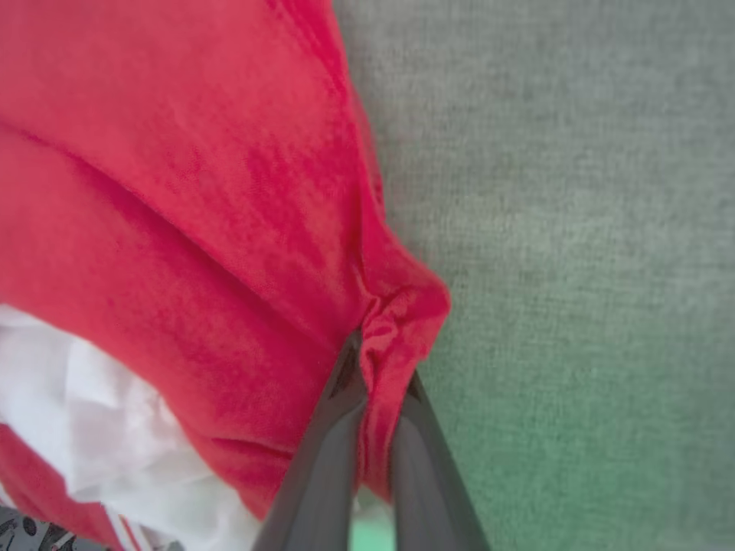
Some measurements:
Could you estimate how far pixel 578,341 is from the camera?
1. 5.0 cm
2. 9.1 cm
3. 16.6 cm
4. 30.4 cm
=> 2. 9.1 cm
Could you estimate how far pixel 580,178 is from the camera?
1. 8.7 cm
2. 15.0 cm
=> 1. 8.7 cm
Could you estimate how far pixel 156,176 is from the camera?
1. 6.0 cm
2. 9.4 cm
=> 2. 9.4 cm
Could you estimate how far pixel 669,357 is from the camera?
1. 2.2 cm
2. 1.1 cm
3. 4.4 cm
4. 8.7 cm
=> 4. 8.7 cm
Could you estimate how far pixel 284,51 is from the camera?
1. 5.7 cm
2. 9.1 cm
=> 2. 9.1 cm
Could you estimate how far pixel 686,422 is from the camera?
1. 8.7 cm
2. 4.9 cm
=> 1. 8.7 cm
